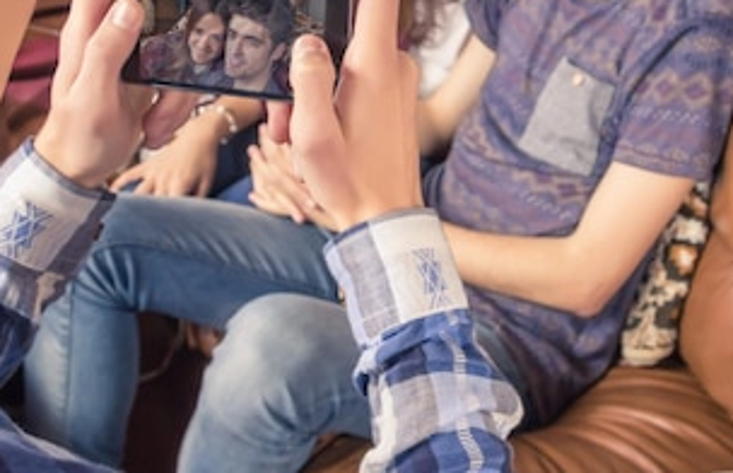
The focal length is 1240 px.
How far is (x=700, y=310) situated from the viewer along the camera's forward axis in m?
1.61

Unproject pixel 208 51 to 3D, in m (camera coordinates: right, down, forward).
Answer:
(-0.12, -0.14, 0.95)

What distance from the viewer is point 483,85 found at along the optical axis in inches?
72.7

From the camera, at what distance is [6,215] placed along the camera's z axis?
2.70 ft

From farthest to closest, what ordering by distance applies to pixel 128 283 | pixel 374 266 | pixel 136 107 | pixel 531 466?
pixel 128 283, pixel 531 466, pixel 136 107, pixel 374 266

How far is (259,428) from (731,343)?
0.59 meters

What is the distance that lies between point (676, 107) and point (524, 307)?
0.33m

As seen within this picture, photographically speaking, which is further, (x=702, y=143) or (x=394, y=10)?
(x=702, y=143)

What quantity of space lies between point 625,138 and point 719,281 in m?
0.23

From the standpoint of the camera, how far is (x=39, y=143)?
86 centimetres

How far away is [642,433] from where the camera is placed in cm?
154

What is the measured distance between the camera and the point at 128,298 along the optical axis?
1.74 meters

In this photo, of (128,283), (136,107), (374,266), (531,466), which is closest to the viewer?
(374,266)

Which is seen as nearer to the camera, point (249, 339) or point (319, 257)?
point (249, 339)

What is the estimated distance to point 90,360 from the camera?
173cm

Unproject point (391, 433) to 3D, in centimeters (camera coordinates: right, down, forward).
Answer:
(2, 11, 72)

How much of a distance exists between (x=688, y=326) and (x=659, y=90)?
332mm

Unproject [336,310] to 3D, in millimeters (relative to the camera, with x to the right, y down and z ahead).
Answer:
(-36, 90, 1567)

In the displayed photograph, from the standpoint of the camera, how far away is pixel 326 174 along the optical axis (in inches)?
29.3

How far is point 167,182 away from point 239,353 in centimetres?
54

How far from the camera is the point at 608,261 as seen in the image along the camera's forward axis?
151 centimetres

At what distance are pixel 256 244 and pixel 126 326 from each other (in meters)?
0.21
